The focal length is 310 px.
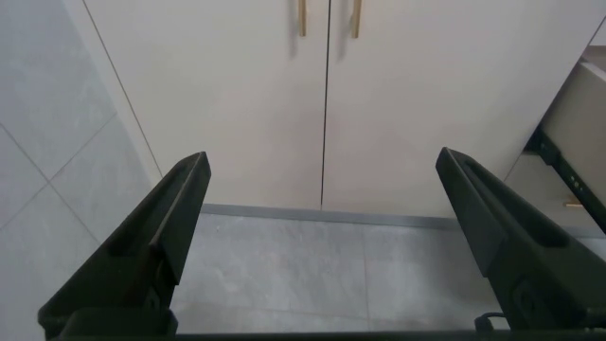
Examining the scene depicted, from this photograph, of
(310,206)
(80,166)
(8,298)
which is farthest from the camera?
(310,206)

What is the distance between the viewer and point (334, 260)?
0.874m

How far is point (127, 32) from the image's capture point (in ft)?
1.731

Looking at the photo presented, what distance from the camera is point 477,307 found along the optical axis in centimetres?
77.0

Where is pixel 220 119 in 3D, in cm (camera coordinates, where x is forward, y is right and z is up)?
(64.7, -17.5, 11.4)

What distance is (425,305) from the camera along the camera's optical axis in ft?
2.547

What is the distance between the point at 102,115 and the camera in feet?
1.961

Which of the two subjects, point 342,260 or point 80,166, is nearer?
point 80,166

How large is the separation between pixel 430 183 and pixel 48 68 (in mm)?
780

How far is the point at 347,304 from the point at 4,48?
812 mm

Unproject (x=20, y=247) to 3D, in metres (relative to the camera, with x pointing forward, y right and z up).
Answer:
(0.446, -0.418, -0.109)

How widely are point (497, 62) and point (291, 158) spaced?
0.439 metres

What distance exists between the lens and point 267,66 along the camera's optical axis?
0.559 meters

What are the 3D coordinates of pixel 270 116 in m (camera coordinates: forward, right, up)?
(0.636, -0.068, 0.118)

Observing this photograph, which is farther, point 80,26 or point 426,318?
point 426,318

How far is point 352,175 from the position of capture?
744 millimetres

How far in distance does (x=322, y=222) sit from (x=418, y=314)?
367mm

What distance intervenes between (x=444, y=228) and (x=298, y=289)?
1.585ft

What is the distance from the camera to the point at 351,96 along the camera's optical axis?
0.591 metres

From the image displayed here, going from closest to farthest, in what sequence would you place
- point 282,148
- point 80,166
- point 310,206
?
point 80,166
point 282,148
point 310,206

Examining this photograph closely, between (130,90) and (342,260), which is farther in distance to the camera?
(342,260)

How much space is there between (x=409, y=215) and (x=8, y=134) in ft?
2.914

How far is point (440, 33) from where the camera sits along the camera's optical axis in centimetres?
49.8
